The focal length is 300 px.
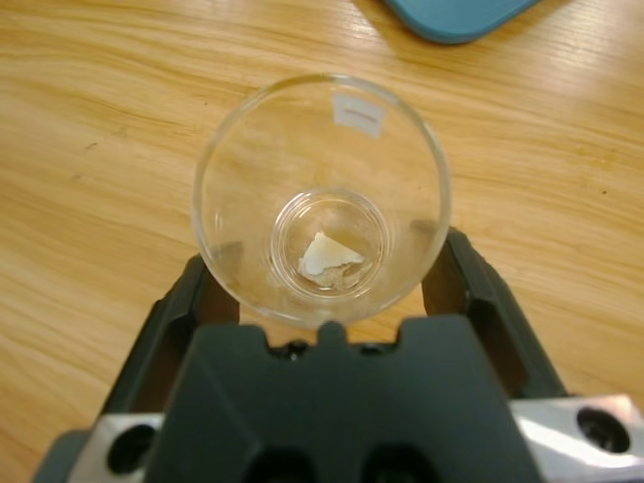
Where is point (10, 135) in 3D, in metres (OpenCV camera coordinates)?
(-0.230, -0.091, 0.206)

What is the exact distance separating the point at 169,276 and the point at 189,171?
0.065 m

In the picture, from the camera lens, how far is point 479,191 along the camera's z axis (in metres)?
0.162

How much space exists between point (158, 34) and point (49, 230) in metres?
0.150

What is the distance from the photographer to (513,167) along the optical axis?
16.1 cm

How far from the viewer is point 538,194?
0.158 metres

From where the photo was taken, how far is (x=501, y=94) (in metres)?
0.167

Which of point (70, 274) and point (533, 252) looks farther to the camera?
point (70, 274)

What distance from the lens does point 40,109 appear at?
0.672 ft

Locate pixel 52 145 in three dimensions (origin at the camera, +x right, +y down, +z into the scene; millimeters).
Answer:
(-188, -79, 199)

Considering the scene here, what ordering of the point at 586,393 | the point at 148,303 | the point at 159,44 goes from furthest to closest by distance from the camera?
the point at 159,44, the point at 148,303, the point at 586,393

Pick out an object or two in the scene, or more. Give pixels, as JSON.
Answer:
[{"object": "clear glass tumbler", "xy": [322, 196]}]

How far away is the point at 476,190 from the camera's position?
0.162m

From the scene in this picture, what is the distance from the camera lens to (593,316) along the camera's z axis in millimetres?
147

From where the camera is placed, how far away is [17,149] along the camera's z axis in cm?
20.3

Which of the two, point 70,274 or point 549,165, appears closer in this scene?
point 549,165

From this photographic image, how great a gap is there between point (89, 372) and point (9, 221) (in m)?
0.120

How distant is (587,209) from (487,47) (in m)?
0.107
